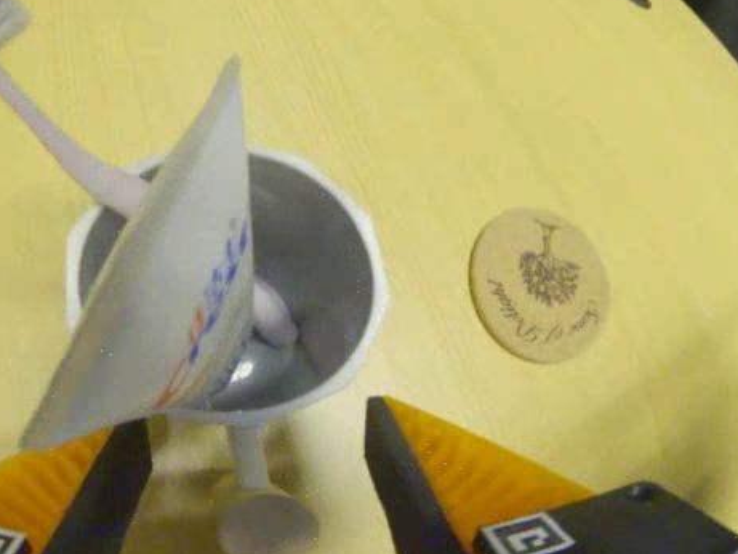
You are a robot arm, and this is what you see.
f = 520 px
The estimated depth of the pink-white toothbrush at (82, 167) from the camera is 3 inches.
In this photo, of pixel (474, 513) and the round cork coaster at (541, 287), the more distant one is the round cork coaster at (541, 287).
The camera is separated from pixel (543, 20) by 15 inches.
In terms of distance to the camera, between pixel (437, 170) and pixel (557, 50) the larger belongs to pixel (557, 50).
